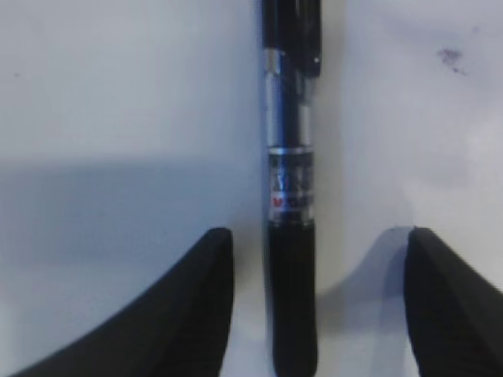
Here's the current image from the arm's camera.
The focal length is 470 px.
Distance, please: fingertips to the pen at pixel (290, 201). Answer in cm. Number only.
Answer:
2.2
